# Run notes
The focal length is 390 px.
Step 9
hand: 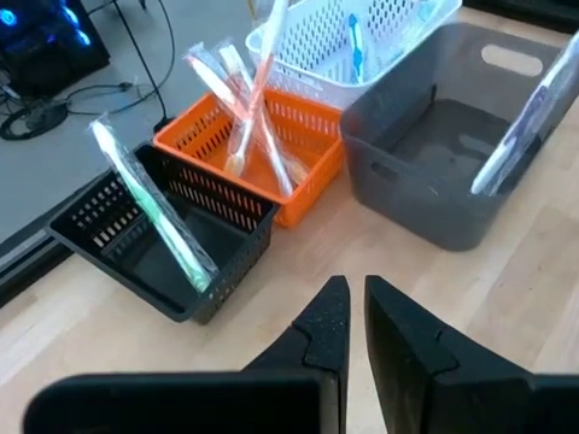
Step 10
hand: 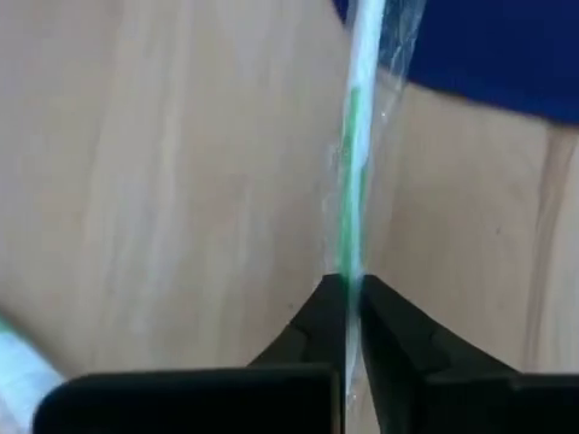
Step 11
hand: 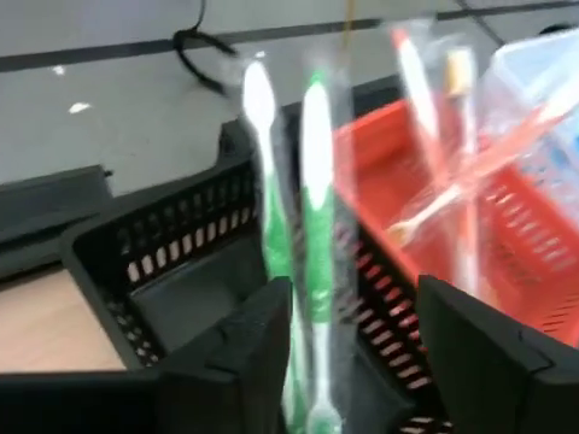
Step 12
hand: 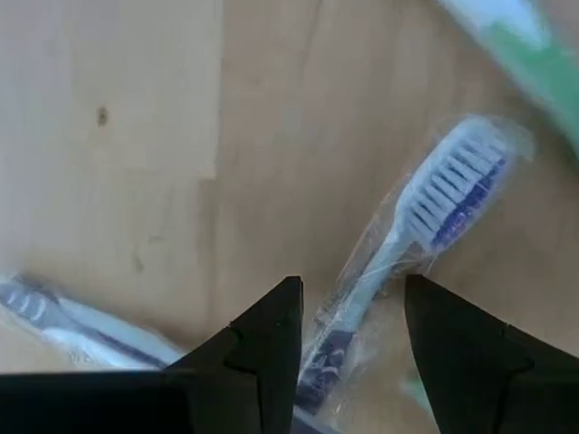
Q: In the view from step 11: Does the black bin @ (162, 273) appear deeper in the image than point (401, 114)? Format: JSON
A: {"estimate": false}
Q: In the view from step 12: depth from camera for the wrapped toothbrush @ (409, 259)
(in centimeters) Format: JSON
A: {"estimate_cm": 10.3}
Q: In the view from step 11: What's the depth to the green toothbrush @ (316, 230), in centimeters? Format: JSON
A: {"estimate_cm": 17.1}
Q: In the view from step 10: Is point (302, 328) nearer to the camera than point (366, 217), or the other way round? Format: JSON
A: {"estimate": "point (302, 328)"}
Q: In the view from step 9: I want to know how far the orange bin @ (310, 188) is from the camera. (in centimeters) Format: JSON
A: {"estimate_cm": 32.4}
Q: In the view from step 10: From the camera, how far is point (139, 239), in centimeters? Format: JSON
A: {"estimate_cm": 11.9}
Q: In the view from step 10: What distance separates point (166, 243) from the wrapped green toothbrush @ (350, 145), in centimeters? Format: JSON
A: {"estimate_cm": 6.3}
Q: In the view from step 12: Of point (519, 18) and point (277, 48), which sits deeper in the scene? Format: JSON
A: {"estimate": "point (277, 48)"}
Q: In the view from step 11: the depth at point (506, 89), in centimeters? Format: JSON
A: {"estimate_cm": 21.2}
